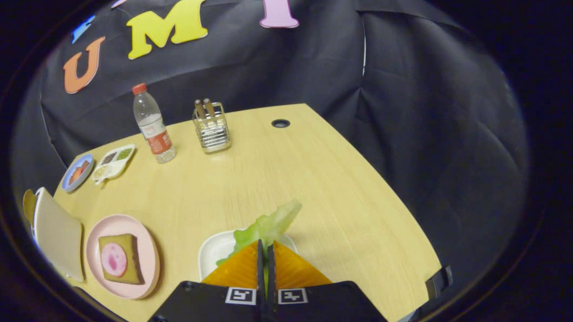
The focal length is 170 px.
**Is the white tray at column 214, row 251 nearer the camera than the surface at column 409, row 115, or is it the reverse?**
The white tray at column 214, row 251

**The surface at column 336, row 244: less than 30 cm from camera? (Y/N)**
Y

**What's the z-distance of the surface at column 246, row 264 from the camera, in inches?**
3.7 in

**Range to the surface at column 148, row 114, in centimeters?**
28.7 cm

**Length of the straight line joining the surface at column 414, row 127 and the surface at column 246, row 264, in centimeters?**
72.2 cm

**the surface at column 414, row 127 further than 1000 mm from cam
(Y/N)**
N

